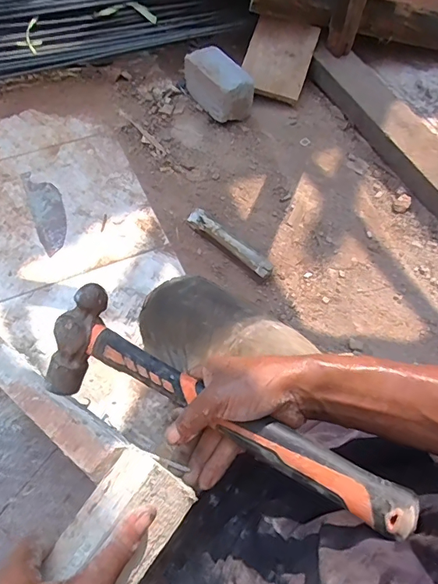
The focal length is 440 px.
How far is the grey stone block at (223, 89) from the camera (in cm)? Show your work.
Edge pixels: (187, 54), (249, 115)
True size parallel to the image plane ≈ 21.9 cm
Size in pixels = sqrt((249 - 187)^2 + (115 - 54)^2) = 87 px
Distance = focal length * true size / size in pixels = 440 * 21.9 / 87 = 110.8 cm
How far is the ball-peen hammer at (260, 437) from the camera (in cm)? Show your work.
Edge pixels: (56, 340), (417, 496)
True size parallel to the image plane ≈ 35.5 cm
Size in pixels = sqrt((417 - 56)^2 + (496 - 340)^2) = 393 px
Distance = focal length * true size / size in pixels = 440 * 35.5 / 393 = 39.7 cm
